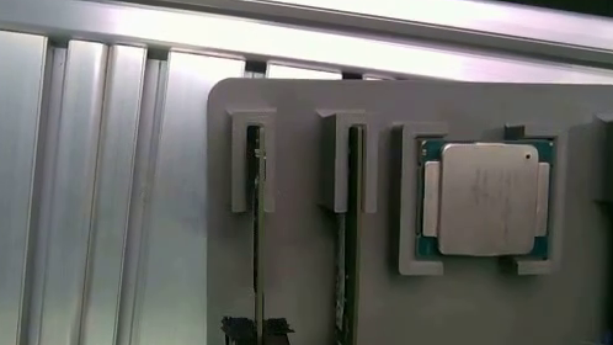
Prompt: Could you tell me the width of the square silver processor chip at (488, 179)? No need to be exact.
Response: 4 centimetres

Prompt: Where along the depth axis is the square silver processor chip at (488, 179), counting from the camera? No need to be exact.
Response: 18 centimetres

